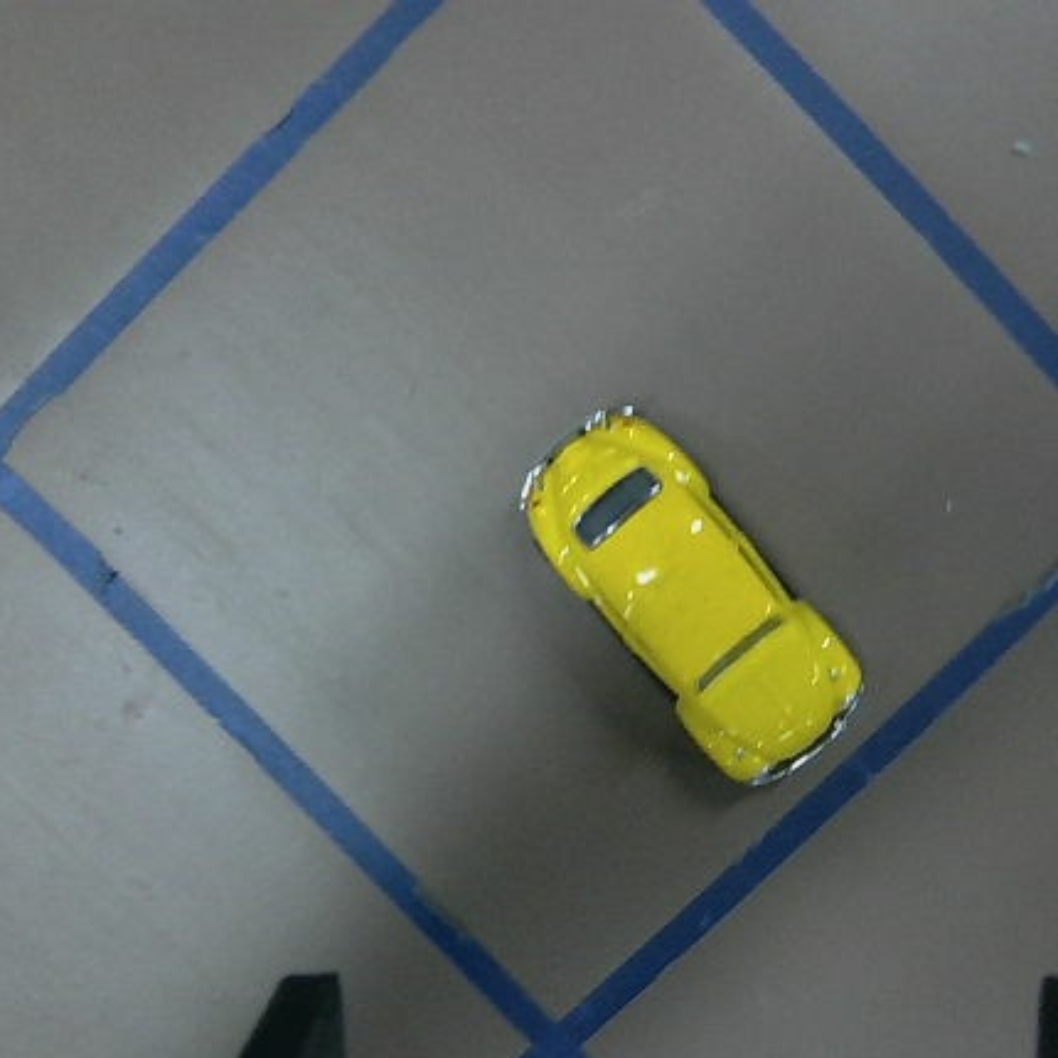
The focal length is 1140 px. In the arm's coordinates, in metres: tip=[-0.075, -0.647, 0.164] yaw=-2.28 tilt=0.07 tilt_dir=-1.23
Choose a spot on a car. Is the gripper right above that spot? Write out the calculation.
Car: at (695, 601)
Where the gripper would land: (617, 758)
Error right in the picture ≈ 0.019 m
Error up in the picture ≈ 0.049 m
Picture right, in the arm's axes = (cos(yaw), sin(yaw)) = (cos(-2.28), sin(-2.28)) = (-0.651, -0.759)
Picture up, in the arm's axes = (-sin(yaw), cos(yaw)) = (0.759, -0.651)
Move = error right · picture right + error up · picture up = 0.019 · (-0.651, -0.759) + 0.049 · (0.759, -0.651) = (0.025, -0.046) m
New position = tip + move = (-0.075, -0.647) + (0.025, -0.046) = (-0.050, -0.693) m
Length of the move = √(0.025² + (-0.046)²) = 0.052 m
Lined up (within 0.02 m)? 0.052 ≥ 0.02, so no
